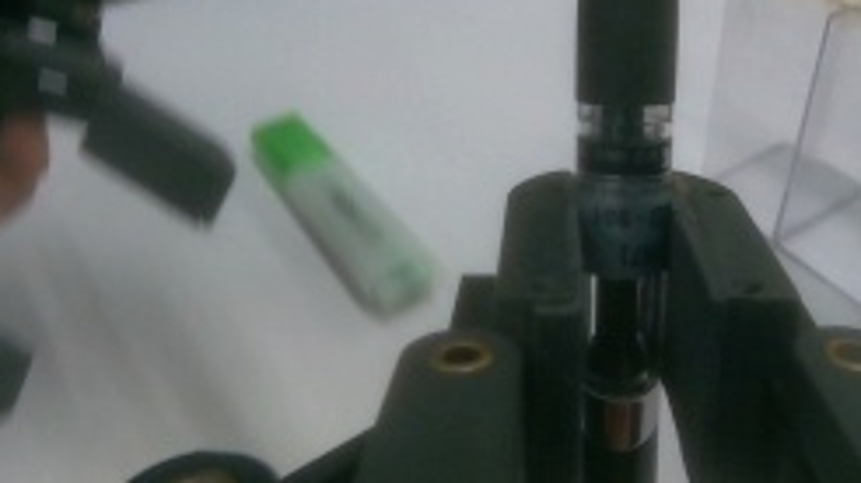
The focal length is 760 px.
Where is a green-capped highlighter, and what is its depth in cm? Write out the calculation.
Position in the image: (376, 257)
Edges: (314, 237), (367, 186)
Span in pixels = sqrt((367 - 314)**2 + (237 - 186)**2) = 74 px
True span ~ 2.7 cm
Distance from the camera = focal length * true span / span in pixels = 760 * 2.7 / 74 = 27.7 cm
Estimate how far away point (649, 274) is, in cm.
8.7
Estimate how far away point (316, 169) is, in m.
0.302
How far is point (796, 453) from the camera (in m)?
0.064
